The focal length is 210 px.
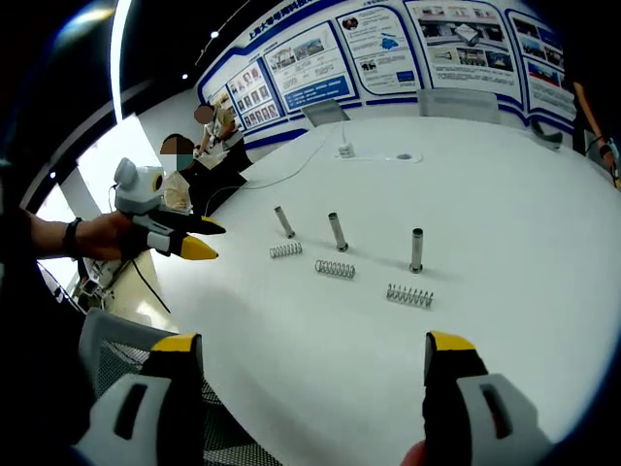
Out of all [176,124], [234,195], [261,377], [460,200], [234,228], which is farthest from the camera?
[176,124]

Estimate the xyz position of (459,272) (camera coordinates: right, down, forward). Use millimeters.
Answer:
(170, 38, 194)

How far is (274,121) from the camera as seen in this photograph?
109.83 inches

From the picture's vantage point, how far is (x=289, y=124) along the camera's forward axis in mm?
2693

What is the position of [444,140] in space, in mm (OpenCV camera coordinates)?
(404, -310, 482)

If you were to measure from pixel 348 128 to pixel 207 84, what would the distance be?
158.90 inches

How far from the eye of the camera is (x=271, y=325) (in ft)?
0.750

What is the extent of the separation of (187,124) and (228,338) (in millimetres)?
4881

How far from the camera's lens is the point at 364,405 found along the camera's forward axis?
13.2 cm

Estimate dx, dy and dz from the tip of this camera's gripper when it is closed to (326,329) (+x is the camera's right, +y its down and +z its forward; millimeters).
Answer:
(9, 34, 79)

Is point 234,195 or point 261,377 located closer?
point 261,377

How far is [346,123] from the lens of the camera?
0.969 m

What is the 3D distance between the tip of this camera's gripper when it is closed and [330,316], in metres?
0.094

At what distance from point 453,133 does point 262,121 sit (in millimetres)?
3182

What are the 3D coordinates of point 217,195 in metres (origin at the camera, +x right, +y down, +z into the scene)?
(-0.321, -0.148, 0.614)

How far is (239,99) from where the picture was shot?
276.3 cm

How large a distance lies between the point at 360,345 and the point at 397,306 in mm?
57

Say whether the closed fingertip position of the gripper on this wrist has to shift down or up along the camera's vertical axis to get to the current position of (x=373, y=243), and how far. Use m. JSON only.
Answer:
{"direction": "up", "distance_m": 0.058}

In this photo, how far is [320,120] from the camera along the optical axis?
4.726 ft

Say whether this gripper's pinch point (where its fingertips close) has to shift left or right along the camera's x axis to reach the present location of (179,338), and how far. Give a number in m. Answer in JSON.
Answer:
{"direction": "left", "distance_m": 0.079}

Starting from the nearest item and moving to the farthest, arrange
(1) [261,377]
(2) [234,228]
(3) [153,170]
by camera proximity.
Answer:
(1) [261,377] → (3) [153,170] → (2) [234,228]

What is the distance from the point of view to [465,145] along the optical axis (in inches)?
16.79

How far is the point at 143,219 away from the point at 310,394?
0.282 m

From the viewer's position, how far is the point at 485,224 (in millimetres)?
223

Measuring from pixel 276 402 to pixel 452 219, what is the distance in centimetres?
32.8

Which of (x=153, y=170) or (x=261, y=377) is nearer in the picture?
(x=261, y=377)

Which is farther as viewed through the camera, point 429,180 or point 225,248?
point 225,248
